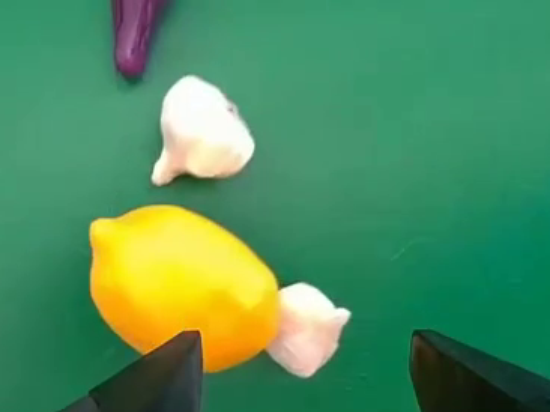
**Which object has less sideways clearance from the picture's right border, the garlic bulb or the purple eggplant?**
the garlic bulb

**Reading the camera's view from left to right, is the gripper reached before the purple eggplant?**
no

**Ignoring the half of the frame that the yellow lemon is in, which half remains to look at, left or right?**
right

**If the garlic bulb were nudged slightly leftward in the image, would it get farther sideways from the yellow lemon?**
no

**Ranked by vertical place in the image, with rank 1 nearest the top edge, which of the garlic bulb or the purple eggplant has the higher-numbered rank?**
the garlic bulb

